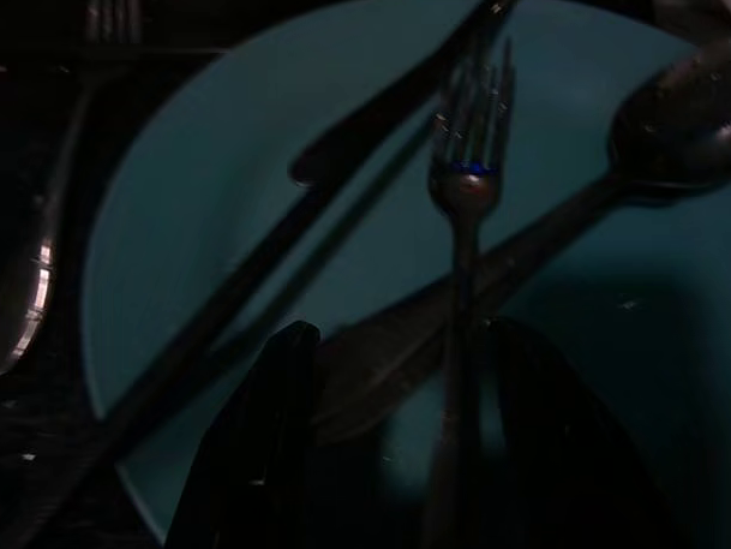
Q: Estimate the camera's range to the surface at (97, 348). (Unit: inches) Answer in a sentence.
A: The depth is 4.5 in.
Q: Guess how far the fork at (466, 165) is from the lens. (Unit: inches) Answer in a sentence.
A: It's 5.8 in away.
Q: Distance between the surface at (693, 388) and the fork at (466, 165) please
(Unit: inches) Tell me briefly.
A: Just about 3.3 in.
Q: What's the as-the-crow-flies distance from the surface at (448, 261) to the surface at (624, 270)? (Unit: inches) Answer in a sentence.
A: The distance is about 2.0 in.
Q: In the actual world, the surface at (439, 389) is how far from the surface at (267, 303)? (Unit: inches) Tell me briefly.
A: Close to 2.1 in.
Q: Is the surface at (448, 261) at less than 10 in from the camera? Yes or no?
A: yes
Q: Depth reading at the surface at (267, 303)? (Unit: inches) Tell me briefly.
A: Maybe 5.3 in.
